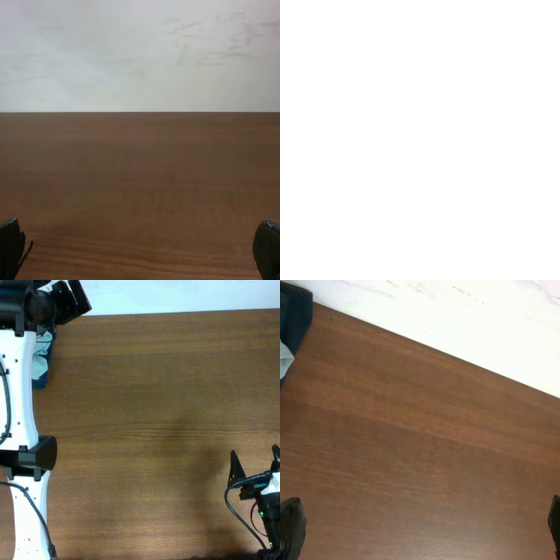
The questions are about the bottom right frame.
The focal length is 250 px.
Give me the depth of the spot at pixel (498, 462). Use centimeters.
I'd say 46 centimeters.
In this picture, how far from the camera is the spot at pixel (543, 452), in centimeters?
50 centimeters, roughly.
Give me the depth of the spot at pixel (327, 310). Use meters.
Roughly 0.38 meters from the viewpoint.
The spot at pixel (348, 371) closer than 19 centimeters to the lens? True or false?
false
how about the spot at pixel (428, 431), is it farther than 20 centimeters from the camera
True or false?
true
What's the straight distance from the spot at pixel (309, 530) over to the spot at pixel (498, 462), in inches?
Best guess: 13 inches.
